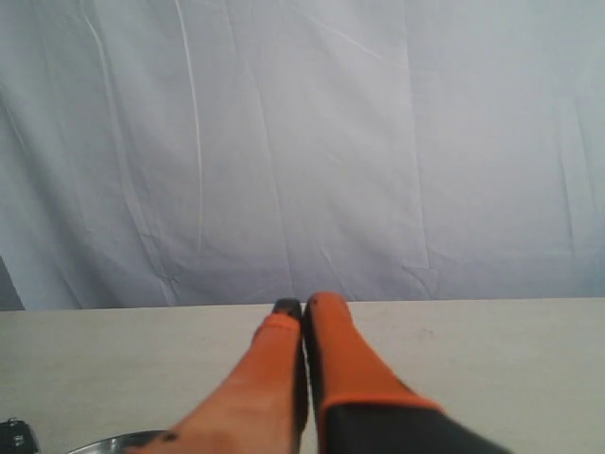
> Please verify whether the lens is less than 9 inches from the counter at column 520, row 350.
No.
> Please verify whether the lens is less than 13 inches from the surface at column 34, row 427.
No.
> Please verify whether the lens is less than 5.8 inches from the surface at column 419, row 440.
Yes.
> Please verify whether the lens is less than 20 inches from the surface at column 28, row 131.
No.
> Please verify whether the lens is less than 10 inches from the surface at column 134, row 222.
No.
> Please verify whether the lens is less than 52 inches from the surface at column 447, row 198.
Yes.
